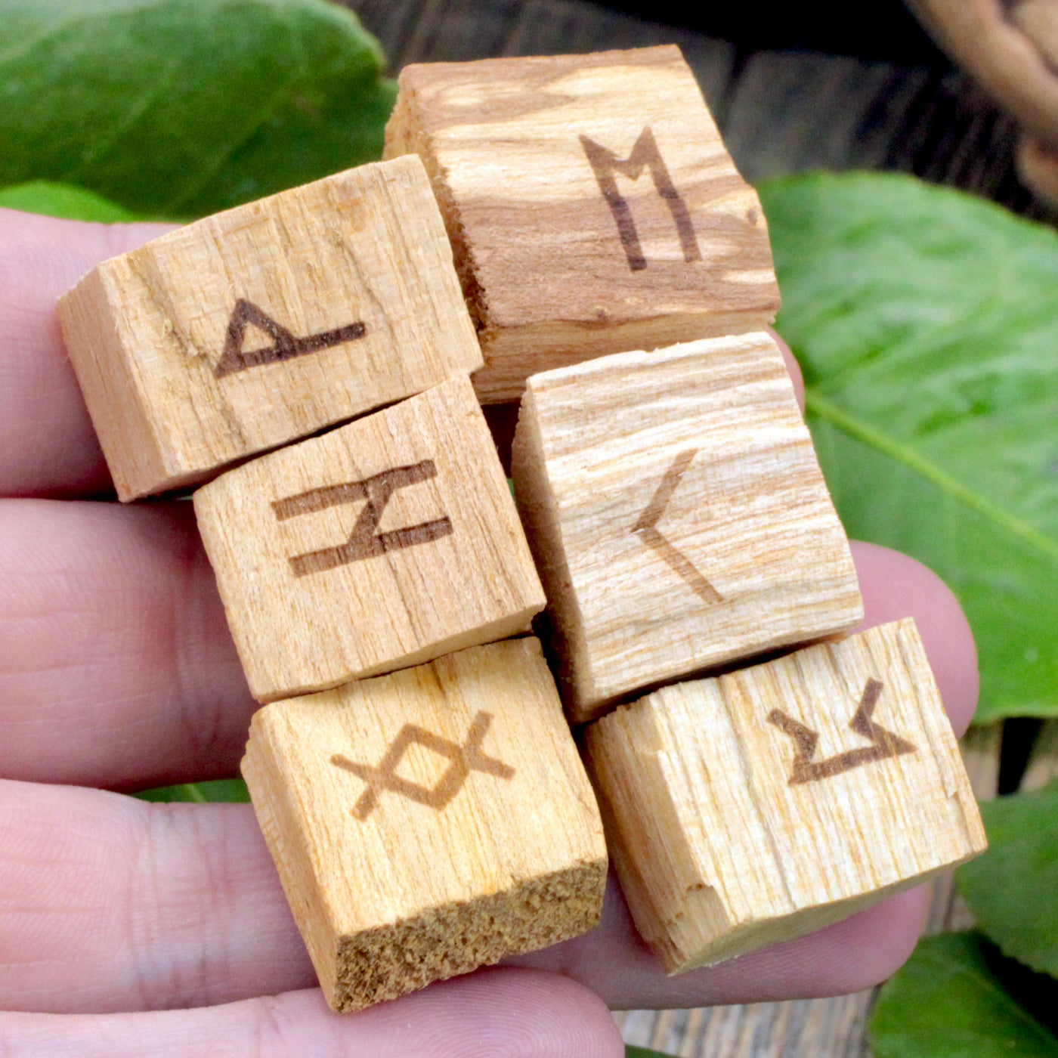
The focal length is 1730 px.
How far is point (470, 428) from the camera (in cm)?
9.6
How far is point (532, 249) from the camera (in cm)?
10.1
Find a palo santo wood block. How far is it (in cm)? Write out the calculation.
Location: (266, 324)
Edges: (88, 400), (450, 248)
Size in the image = sqrt((450 - 88)^2 + (400 - 248)^2) = 393 px
True size ≈ 2.2 cm
Depth = focal length * true size / size in the image = 1730 * 2.2 / 393 = 9.7 cm
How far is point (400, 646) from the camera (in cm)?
9.5
